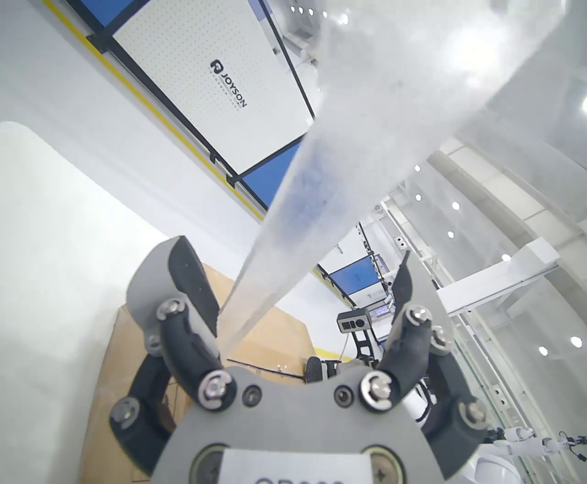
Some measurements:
depth of the spot at pixel column 189, row 277: 0.1 meters
nearer item, the spot at pixel column 67, row 86 vs the spot at pixel column 506, row 321: The spot at pixel column 67, row 86
viewer distance to the spot at pixel column 294, row 134: 2.3 meters
range to the spot at pixel column 180, row 229: 1.5 meters
the spot at pixel column 506, row 321 distance from the spot at pixel column 189, row 277: 6.9 meters
depth reading for the spot at pixel column 118, row 41: 1.5 meters
